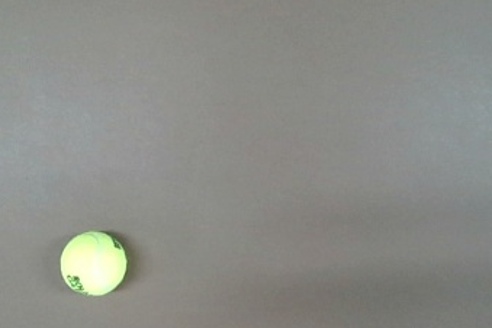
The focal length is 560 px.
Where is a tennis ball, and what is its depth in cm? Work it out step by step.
Pixel: (93, 263)
Edges: (61, 263), (126, 263)
Size in the image = 126 - 61 = 65 px
Real size ≈ 6.8 cm
Distance = focal length × real size / size in the image = 560 × 6.8 / 65 = 58.6 cm
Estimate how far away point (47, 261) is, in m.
0.633
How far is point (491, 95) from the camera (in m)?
0.613
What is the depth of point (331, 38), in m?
0.606
